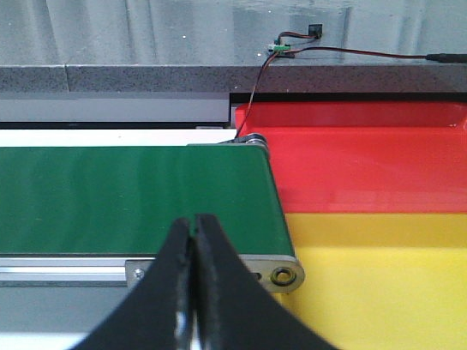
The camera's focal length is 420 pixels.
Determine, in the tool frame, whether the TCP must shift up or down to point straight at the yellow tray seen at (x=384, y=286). Shift down.
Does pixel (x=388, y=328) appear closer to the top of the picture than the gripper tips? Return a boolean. False.
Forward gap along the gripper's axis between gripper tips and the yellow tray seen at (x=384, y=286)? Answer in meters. That'd be 0.173 meters.
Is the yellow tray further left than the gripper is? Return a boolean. false
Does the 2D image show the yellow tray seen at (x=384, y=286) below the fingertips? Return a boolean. True.
